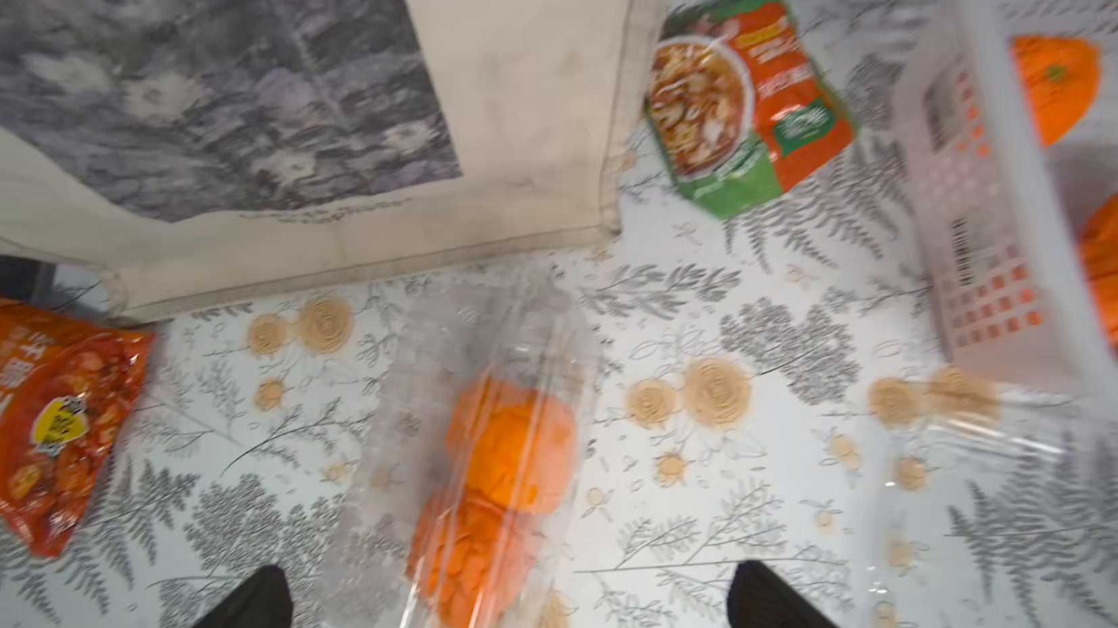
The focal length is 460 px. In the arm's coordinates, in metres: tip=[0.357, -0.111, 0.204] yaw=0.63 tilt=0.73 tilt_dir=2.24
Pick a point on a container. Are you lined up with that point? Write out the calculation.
Container: pixel (454, 514)
Where the gripper would land, going straight down: (513, 511)
Gap right in the image ≈ -0.028 m
Gap up in the image ≈ -0.003 m
Image right, in the arm's axes = (cos(yaw), sin(yaw)) = (cos(0.63), sin(0.63)) = (0.808, 0.589)
Image up, in the arm's axes = (-sin(yaw), cos(yaw)) = (-0.589, 0.808)
Move = gap right × image right + gap up × image up = -0.028 × (0.808, 0.589) + (-0.003) × (-0.589, 0.808) = (-0.021, -0.019) m
Goal = tip + move = (0.357, -0.111) + (-0.021, -0.019) = (0.336, -0.130) m
Length of the move = √((-0.021)² + (-0.019)²) = 0.028 m
Lined up (within 0.02 m)? 0.028 ≥ 0.02, so no
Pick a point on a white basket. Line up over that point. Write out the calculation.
White basket: pixel (1004, 198)
Where the gripper would land, going straight down: (513, 511)
Gap right in the image ≈ 0.233 m
Gap up in the image ≈ 0.132 m
Image right, in the arm's axes = (cos(yaw), sin(yaw)) = (cos(0.63), sin(0.63)) = (0.808, 0.589)
Image up, in the arm's axes = (-sin(yaw), cos(yaw)) = (-0.589, 0.808)
Move = gap right × image right + gap up × image up = 0.233 × (0.808, 0.589) + 0.132 × (-0.589, 0.808) = (0.111, 0.244) m
Goal = tip + move = (0.357, -0.111) + (0.111, 0.244) = (0.468, 0.133) m
Length of the move = √(0.111² + 0.244²) = 0.268 m
Already lined up (within 0.02 m)? 0.268 ≥ 0.02, so no
